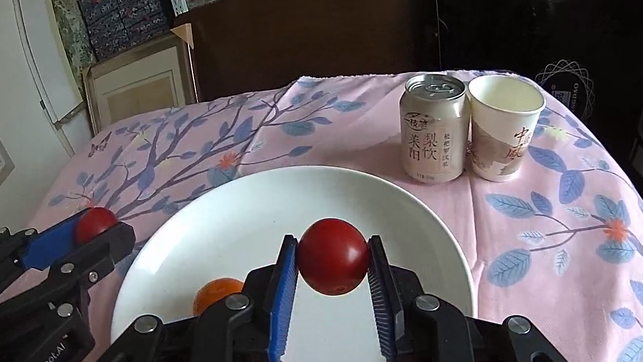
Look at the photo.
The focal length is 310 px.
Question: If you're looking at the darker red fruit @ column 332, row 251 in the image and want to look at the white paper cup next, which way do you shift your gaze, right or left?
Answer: right

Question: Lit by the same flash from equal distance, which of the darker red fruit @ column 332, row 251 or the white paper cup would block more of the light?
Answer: the white paper cup

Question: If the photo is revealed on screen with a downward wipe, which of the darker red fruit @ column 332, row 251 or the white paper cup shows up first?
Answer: the white paper cup

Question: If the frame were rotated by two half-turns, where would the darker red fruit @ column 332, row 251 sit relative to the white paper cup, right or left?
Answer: left

